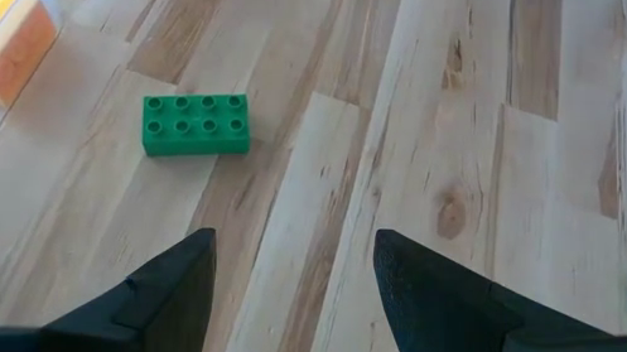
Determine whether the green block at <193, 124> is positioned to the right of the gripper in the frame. No.
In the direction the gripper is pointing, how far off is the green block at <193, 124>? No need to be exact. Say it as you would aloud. Fifteen centimetres.
